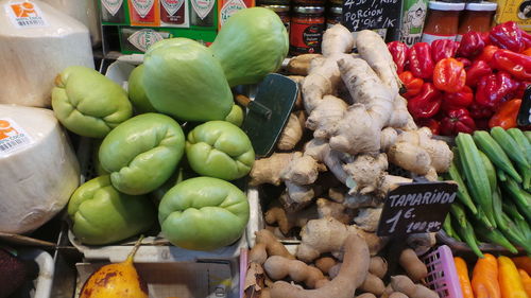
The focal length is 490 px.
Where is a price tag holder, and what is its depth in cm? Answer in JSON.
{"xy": [416, 208], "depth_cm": 61.4}
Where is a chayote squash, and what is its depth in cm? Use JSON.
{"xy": [186, 81], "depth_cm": 65.1}
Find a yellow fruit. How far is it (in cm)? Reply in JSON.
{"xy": [116, 280], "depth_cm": 62.2}
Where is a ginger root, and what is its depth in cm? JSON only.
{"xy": [331, 239], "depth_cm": 64.2}
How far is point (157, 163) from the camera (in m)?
0.63
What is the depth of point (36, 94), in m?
0.70
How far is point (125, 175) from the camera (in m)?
0.62
